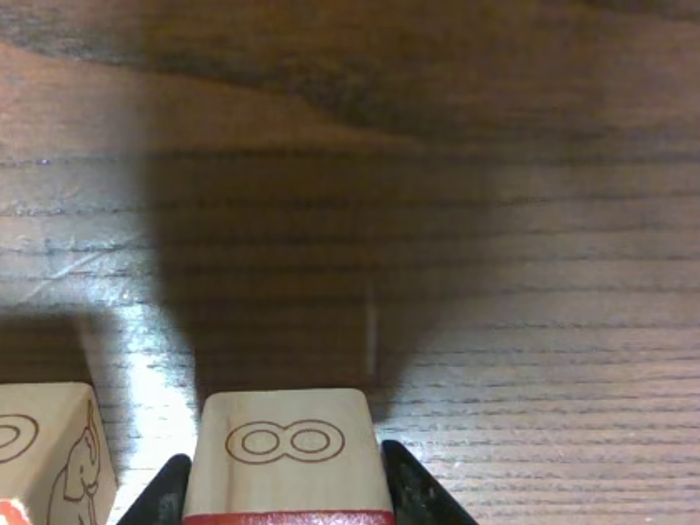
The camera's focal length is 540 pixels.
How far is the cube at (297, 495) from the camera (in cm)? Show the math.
Actual size: about 2.9 cm
Opposite edges: (187, 495), (387, 495)
Apparent size = 387 - 187 = 200 px
Depth = focal length * actual size / apparent size = 540 * 2.9 / 200 = 7.8 cm
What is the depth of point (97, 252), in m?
0.091
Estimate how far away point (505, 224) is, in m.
0.089
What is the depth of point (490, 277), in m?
0.092
